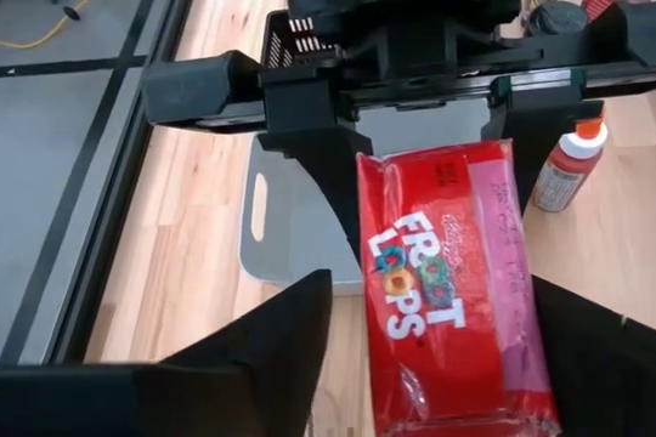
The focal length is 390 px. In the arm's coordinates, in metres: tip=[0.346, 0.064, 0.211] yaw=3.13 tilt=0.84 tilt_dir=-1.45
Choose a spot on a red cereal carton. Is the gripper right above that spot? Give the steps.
Red cereal carton: at (450, 304)
Spot straight below the gripper: (422, 290)
Gap right in the image ≈ 0.007 m
Gap up in the image ≈ -0.009 m
Image right, in the arm's axes = (cos(yaw), sin(yaw)) = (cos(3.13), sin(3.13)) = (-1.000, 0.012)
Image up, in the arm's axes = (-sin(yaw), cos(yaw)) = (-0.012, -1.000)
Move = gap right * image right + gap up * image up = 0.007 * (-1.000, 0.012) + (-0.009) * (-0.012, -1.000) = (-0.007, 0.009) m
Goal = tip + move = (0.346, 0.064) + (-0.007, 0.009) = (0.339, 0.073) m
Distance to move = sqrt((-0.007)^2 + 0.009^2) = 0.011 m
Lined up (within 0.02 m)? 0.011 < 0.02, so yes
